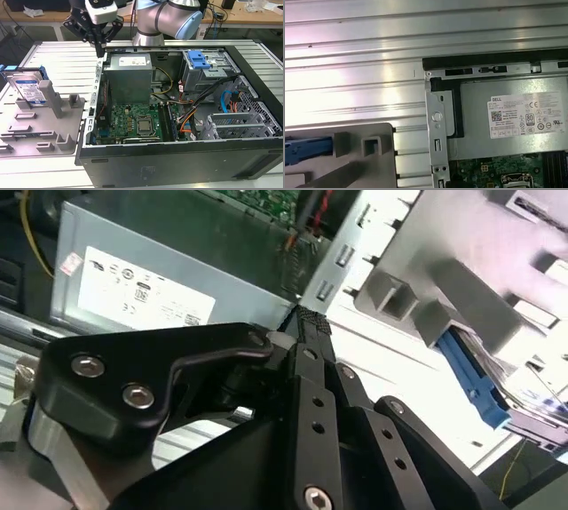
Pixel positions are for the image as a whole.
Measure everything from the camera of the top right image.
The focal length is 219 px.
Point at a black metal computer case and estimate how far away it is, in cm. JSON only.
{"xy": [515, 63], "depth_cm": 21.3}
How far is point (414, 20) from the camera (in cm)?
38.3
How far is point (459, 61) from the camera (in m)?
0.21
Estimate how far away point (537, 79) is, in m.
0.22
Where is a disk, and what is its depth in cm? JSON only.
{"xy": [301, 151], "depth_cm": 25.5}
